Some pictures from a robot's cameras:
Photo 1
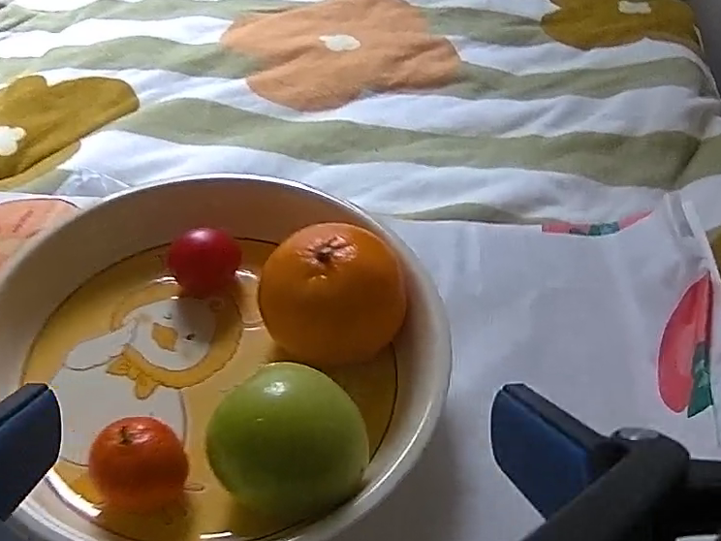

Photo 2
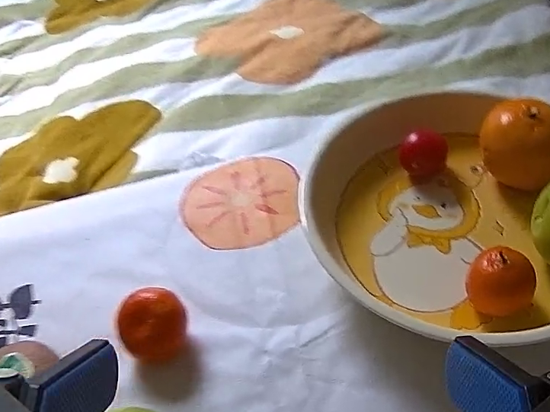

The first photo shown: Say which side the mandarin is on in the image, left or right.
left
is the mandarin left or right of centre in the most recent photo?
left
